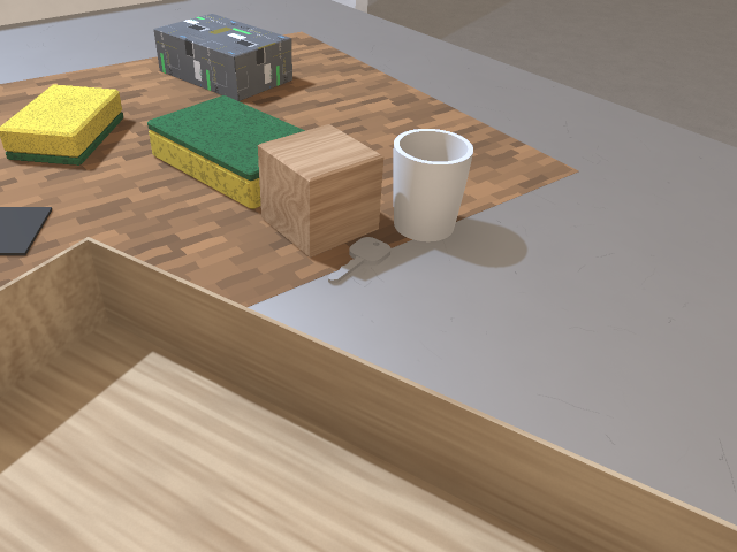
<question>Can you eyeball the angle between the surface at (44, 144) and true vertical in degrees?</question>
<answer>Approximately 0 degrees</answer>
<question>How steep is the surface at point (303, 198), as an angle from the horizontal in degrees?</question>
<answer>Approximately 90 degrees</answer>
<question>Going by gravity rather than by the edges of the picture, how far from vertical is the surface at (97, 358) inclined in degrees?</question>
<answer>Approximately 90 degrees</answer>
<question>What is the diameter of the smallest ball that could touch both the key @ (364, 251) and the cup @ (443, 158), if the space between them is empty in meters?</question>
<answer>Approximately 0.018 metres</answer>
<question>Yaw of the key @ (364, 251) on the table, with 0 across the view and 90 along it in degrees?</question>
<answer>Approximately 54 degrees</answer>
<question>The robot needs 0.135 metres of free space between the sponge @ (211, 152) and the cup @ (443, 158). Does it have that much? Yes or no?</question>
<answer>No</answer>
